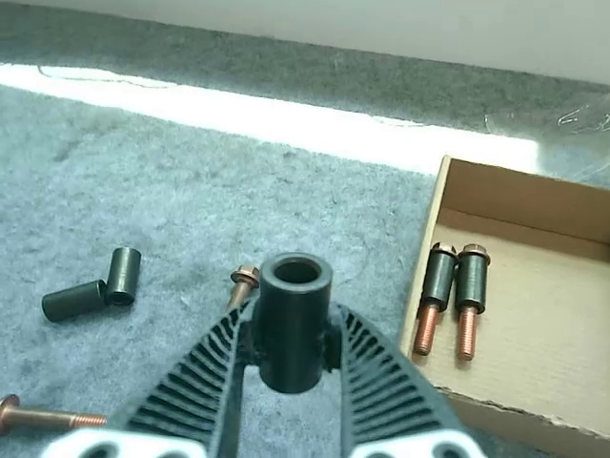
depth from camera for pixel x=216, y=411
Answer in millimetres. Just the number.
81
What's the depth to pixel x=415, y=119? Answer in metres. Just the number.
0.390
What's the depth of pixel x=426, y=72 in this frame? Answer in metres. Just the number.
0.435
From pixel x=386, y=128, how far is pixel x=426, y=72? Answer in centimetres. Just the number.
10.0
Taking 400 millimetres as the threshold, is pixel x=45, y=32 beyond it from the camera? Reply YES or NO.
YES
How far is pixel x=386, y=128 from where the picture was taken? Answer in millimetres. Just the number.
382
